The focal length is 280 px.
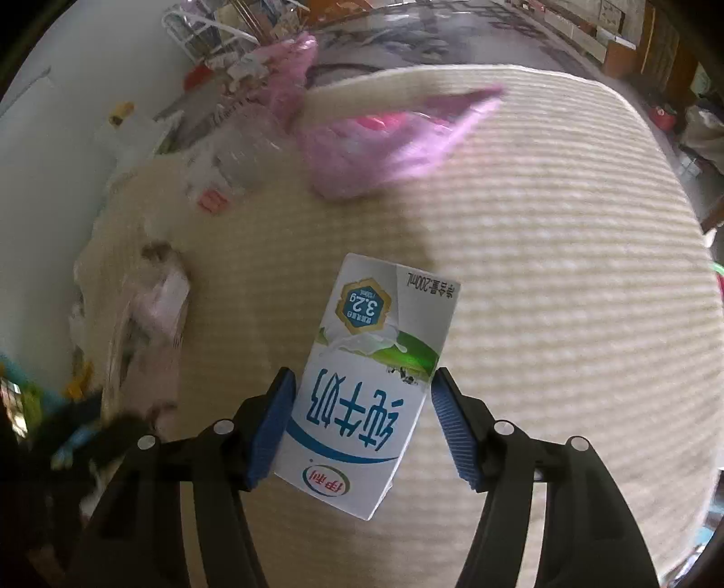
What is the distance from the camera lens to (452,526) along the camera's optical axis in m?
0.111

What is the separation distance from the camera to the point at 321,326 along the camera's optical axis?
11.8 centimetres

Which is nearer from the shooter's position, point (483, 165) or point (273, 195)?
point (483, 165)

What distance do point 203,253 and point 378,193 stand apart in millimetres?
156

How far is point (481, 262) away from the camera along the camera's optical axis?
144 mm

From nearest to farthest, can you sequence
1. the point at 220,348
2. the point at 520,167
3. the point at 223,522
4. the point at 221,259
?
the point at 223,522 < the point at 520,167 < the point at 220,348 < the point at 221,259

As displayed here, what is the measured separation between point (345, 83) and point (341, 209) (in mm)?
174

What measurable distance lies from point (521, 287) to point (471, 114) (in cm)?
10.9

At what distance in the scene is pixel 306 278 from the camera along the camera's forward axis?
0.172 metres

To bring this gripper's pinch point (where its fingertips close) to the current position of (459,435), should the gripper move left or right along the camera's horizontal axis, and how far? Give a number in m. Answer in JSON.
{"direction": "right", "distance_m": 0.030}

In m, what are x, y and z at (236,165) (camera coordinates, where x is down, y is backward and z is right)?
(-0.104, -0.175, -0.095)

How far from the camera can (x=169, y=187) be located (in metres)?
0.268

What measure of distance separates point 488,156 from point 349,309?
146 millimetres

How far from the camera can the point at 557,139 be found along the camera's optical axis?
0.145 meters

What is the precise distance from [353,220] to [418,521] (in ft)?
0.611

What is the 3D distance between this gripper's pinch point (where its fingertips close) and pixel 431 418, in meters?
0.040

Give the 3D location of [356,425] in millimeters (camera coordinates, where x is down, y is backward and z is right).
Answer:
(47, -102, -2)

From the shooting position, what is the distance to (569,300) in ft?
0.406

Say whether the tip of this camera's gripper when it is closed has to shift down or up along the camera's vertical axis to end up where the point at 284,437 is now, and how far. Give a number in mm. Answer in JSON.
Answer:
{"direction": "down", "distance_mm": 22}

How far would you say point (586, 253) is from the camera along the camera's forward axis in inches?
4.92

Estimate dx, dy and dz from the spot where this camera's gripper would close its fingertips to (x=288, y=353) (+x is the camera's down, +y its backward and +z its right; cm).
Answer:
(-0.7, -3.4, -4.6)

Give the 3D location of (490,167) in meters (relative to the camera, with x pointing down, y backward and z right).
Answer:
(-0.092, -0.156, 0.086)

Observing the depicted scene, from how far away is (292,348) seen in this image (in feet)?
0.536

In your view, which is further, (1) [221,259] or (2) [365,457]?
(1) [221,259]

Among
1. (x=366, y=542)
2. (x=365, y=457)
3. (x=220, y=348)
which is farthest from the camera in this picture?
(x=220, y=348)

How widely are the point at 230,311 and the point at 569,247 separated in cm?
22.8

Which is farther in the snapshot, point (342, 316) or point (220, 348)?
point (220, 348)
